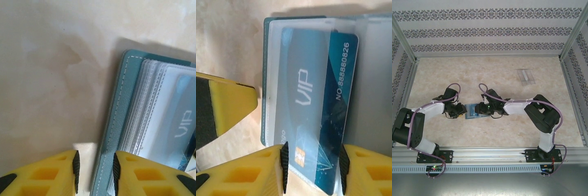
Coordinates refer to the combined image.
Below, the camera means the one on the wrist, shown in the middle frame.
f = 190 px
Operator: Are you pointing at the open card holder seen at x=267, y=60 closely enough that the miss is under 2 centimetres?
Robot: no
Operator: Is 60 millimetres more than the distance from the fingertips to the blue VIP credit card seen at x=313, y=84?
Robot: yes
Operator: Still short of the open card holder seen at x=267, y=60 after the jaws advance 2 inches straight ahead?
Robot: yes
